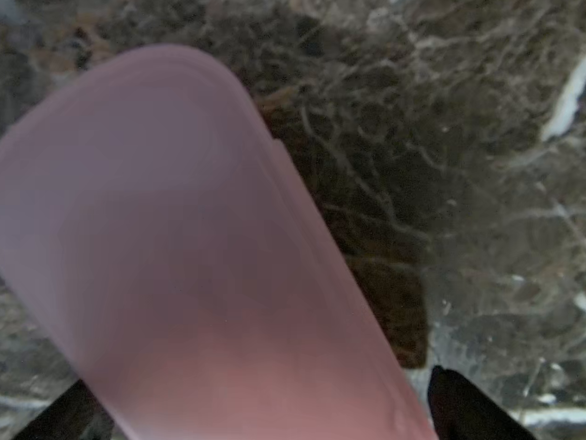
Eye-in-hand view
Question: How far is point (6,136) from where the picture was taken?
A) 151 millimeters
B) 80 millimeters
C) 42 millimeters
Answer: B

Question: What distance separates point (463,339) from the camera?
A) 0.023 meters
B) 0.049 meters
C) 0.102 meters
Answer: C

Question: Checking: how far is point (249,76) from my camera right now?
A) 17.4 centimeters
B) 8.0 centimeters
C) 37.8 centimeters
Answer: B

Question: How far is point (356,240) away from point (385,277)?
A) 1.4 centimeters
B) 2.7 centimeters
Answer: A

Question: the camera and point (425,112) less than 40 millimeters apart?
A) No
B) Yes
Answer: A

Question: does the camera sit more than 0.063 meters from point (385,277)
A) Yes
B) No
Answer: A

